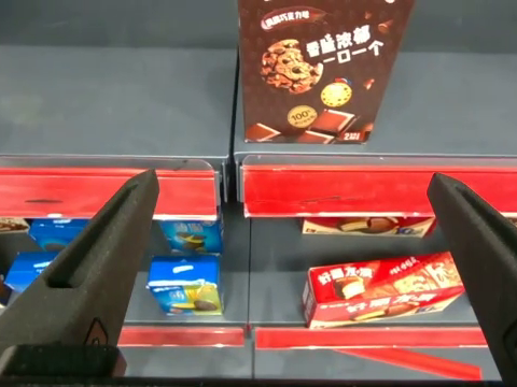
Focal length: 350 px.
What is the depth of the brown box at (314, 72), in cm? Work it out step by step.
True size ≈ 8.9 cm
Edge pixels: (241, 72), (390, 72)
Size in pixels = 390 − 241 = 149 px
Depth = focal length × true size / size in pixels = 350 × 8.9 / 149 = 20.9 cm
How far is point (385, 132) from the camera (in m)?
0.268
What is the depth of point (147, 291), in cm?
58.7
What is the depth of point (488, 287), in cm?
9.1
